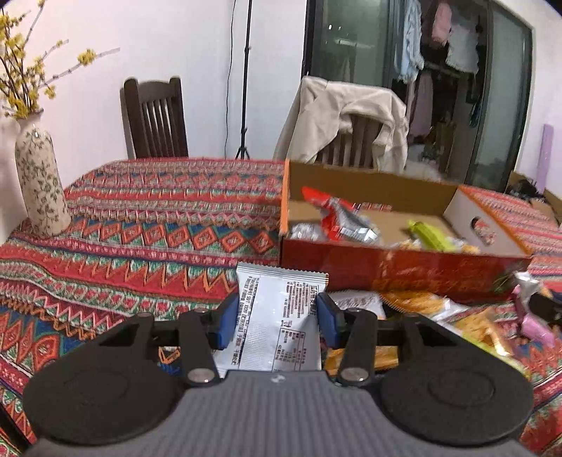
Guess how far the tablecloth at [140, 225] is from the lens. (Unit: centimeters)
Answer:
About 33.6 centimeters from the camera.
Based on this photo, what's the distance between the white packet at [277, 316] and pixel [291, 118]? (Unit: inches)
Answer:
I get 42.2 inches.
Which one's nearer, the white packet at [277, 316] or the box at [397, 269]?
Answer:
The white packet is in front.
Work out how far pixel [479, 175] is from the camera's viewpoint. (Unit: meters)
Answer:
2.107 meters, roughly.
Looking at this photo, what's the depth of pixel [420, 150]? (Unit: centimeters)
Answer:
Looks like 328.9 centimeters.
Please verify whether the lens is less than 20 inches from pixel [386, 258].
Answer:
Yes.
